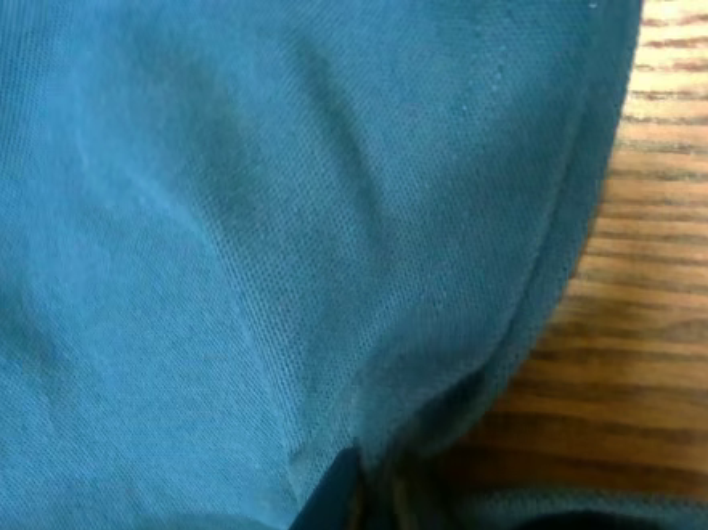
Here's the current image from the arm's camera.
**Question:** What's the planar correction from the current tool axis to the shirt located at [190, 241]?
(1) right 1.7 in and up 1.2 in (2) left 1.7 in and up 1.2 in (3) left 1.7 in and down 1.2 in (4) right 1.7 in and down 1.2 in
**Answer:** 2

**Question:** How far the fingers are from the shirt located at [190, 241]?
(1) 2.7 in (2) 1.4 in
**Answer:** 1

